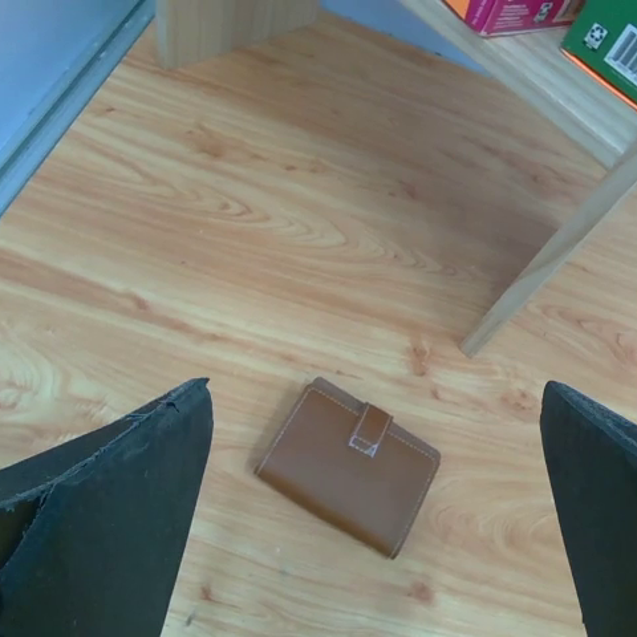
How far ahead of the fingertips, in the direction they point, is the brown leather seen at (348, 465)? About 8 centimeters along the axis.
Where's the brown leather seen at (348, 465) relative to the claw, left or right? I'm going with left.
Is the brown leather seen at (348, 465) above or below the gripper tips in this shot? The brown leather seen at (348, 465) appears below the gripper tips in the shot.
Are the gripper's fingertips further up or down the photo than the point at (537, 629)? The gripper's fingertips are further up in the photo.
